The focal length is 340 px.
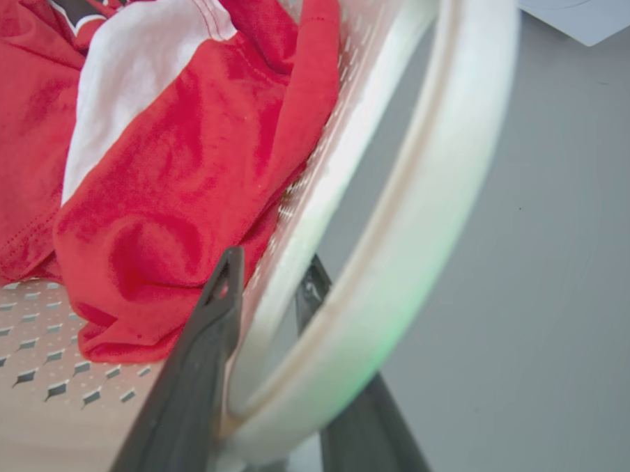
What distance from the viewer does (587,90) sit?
1.623 feet

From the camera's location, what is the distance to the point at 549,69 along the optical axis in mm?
484

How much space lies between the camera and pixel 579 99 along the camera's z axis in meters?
0.49

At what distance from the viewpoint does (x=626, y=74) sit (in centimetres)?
50.5

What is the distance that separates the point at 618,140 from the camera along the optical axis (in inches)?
19.82

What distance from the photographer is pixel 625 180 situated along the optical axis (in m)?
0.50

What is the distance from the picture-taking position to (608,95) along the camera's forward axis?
0.50m
